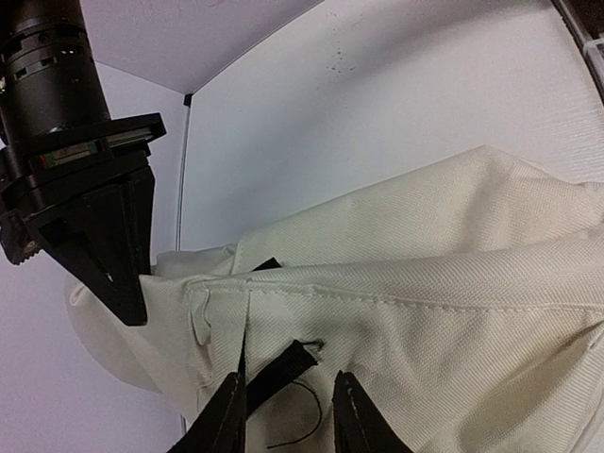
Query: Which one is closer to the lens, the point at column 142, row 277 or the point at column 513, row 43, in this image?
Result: the point at column 142, row 277
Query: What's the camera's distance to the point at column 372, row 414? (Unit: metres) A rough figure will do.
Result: 0.07 meters
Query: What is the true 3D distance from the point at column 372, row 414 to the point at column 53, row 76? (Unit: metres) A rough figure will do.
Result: 0.17 meters
